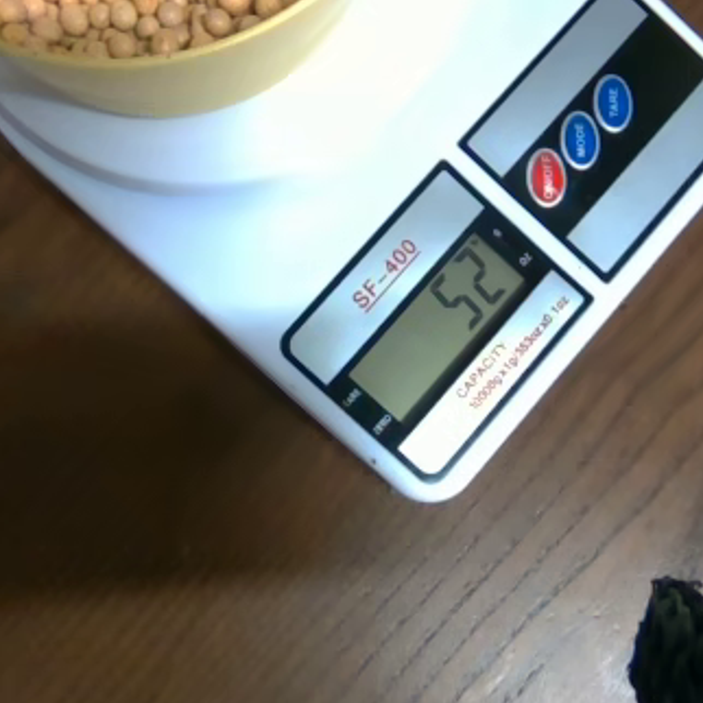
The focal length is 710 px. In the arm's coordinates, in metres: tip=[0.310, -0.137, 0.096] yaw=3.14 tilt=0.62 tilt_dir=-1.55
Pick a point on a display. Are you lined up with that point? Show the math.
Display: pixel (472, 284)
Where the gripper would land if it went straight down: (313, 564)
Offset right in the image ≈ 0.042 m
Offset up in the image ≈ 0.074 m
Image right, in the arm's axes = (cos(yaw), sin(yaw)) = (cos(3.14), sin(3.14)) = (-1.000, 0.002)
Image up, in the arm's axes = (-sin(yaw), cos(yaw)) = (-0.002, -1.000)
Move = offset right × image right + offset up × image up = 0.042 × (-1.000, 0.002) + 0.074 × (-0.002, -1.000) = (-0.042, -0.074) m
Target = tip + move = (0.310, -0.137) + (-0.042, -0.074) = (0.268, -0.211) m
Length of the move = √((-0.042)² + (-0.074)²) = 0.085 m
Lined up (within 0.02 m)? 0.085 ≥ 0.02, so no
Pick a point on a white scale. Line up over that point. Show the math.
White scale: pixel (409, 217)
Where the gripper would land if it went straight down: (313, 564)
Offset right in the image ≈ 0.025 m
Offset up in the image ≈ 0.091 m
Image right, in the arm's axes = (cos(yaw), sin(yaw)) = (cos(3.14), sin(3.14)) = (-1.000, 0.002)
Image up, in the arm's axes = (-sin(yaw), cos(yaw)) = (-0.002, -1.000)
Move = offset right × image right + offset up × image up = 0.025 × (-1.000, 0.002) + 0.091 × (-0.002, -1.000) = (-0.025, -0.091) m
Target = tip + move = (0.310, -0.137) + (-0.025, -0.091) = (0.285, -0.228) m
Length of the move = √((-0.025)² + (-0.091)²) = 0.094 m
Lined up before moving (within 0.02 m)? 0.094 ≥ 0.02, so no
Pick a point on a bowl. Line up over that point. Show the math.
Bowl: pixel (191, 81)
Where the gripper would land if it went straight down: (313, 564)
Offset right in the image ≈ -0.026 m
Offset up in the image ≈ 0.104 m
Image right, in the arm's axes = (cos(yaw), sin(yaw)) = (cos(3.14), sin(3.14)) = (-1.000, 0.002)
Image up, in the arm's axes = (-sin(yaw), cos(yaw)) = (-0.002, -1.000)
Move = offset right × image right + offset up × image up = -0.026 × (-1.000, 0.002) + 0.104 × (-0.002, -1.000) = (0.026, -0.104) m
Target = tip + move = (0.310, -0.137) + (0.026, -0.104) = (0.336, -0.241) m
Length of the move = √(0.026² + (-0.104)²) = 0.107 m
Lined up before moving (within 0.02 m)? 0.107 ≥ 0.02, so no
